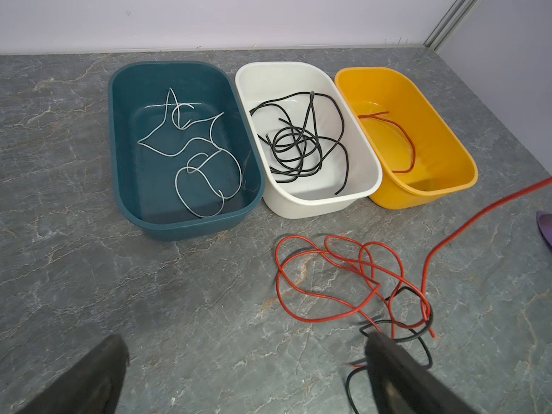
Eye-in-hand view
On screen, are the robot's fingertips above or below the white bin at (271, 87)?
Below.
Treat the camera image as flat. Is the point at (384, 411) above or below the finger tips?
Below.
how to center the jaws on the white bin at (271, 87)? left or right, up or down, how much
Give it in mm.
58mm right; 80mm up.
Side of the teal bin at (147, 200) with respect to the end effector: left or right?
Left.
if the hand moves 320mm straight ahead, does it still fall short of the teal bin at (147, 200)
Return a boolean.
False
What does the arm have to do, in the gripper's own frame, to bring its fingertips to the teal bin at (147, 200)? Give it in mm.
118mm left; 40mm down; 225mm forward.
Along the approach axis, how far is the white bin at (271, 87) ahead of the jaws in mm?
401mm.
